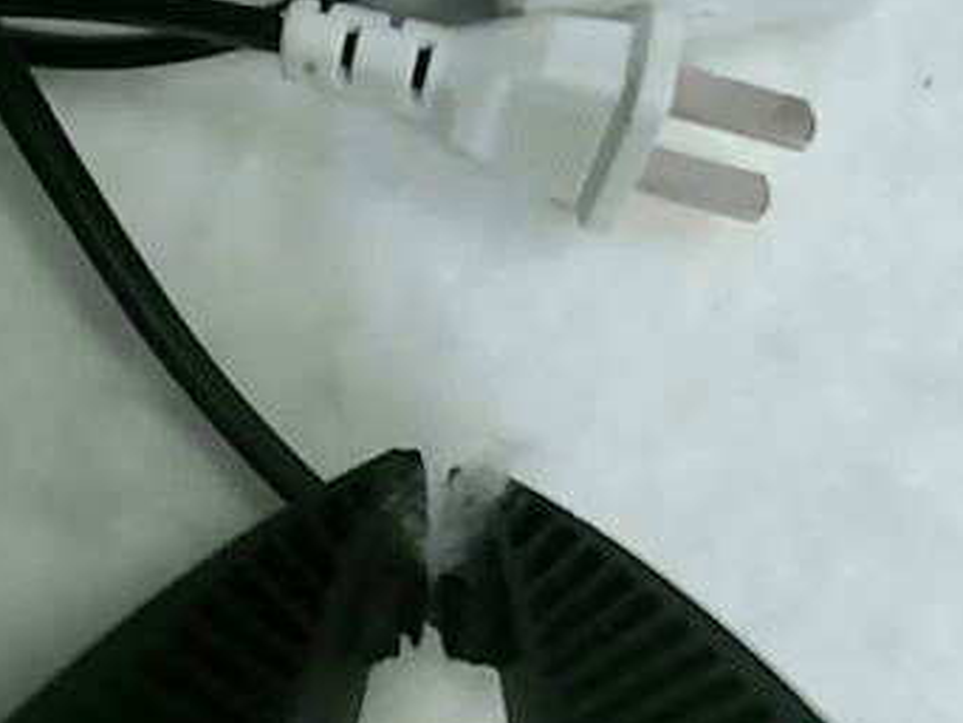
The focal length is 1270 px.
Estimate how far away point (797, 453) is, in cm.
14.2
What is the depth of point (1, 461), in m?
0.14
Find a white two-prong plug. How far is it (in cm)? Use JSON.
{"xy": [560, 100], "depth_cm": 12.8}
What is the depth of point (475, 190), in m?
0.14
